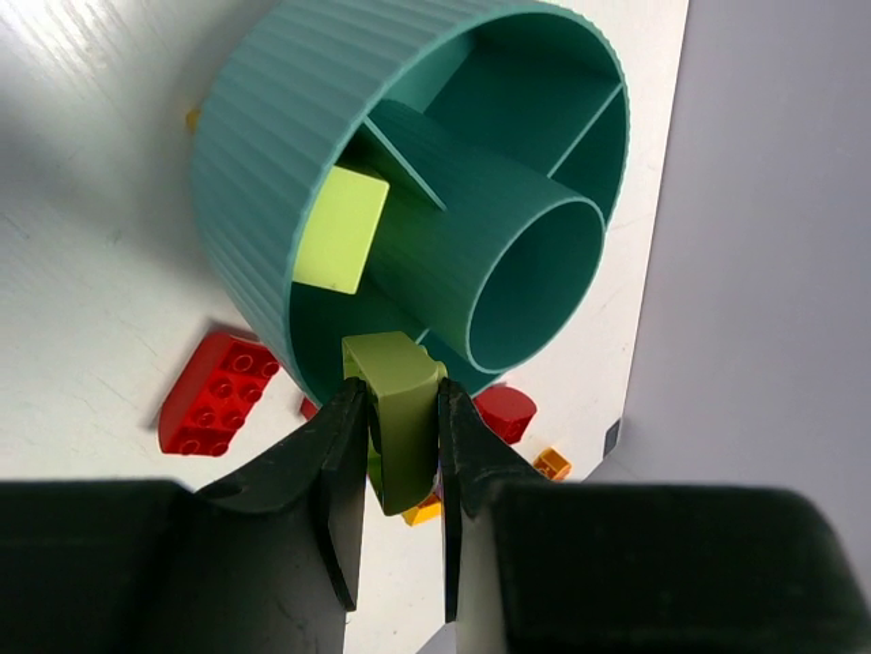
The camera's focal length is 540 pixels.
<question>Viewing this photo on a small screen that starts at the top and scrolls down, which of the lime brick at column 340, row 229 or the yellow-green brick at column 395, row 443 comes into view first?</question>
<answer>the lime brick</answer>
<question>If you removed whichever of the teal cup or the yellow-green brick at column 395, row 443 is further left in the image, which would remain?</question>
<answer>the yellow-green brick</answer>
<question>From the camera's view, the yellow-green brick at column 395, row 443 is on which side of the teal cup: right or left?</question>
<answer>right</answer>
